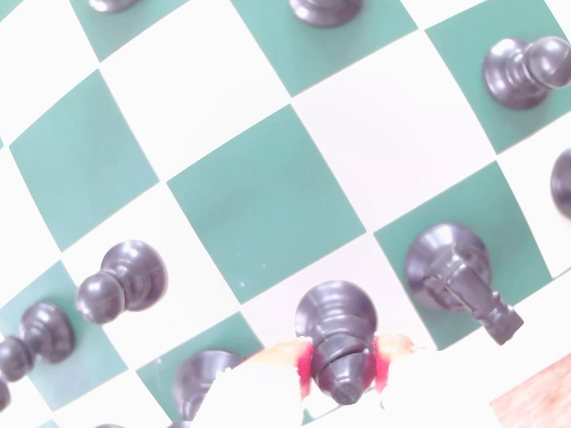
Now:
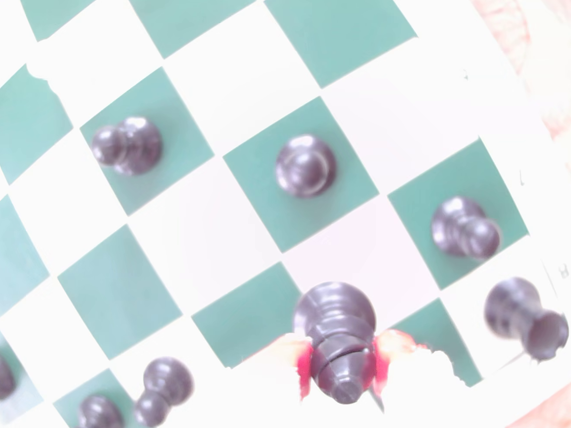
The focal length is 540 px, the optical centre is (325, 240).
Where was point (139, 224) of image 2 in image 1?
[112, 69]
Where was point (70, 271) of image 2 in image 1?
[24, 137]
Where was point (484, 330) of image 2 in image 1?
[553, 212]
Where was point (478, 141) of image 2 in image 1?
out of view
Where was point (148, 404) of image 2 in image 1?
[95, 287]
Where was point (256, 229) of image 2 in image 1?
[260, 65]
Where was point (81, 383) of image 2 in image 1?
[27, 287]
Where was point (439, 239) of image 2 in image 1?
[494, 87]
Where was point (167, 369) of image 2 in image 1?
[131, 255]
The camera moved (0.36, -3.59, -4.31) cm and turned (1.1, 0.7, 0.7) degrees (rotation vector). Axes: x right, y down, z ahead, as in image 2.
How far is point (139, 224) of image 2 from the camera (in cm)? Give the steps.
Same point in image 1: (112, 69)
Lens distortion: too large to triangulate
Estimated depth ≈ 16.4 cm
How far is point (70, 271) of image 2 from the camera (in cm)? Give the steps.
Same point in image 1: (24, 137)
Lens distortion: too large to triangulate
Estimated depth ≈ 16.6 cm
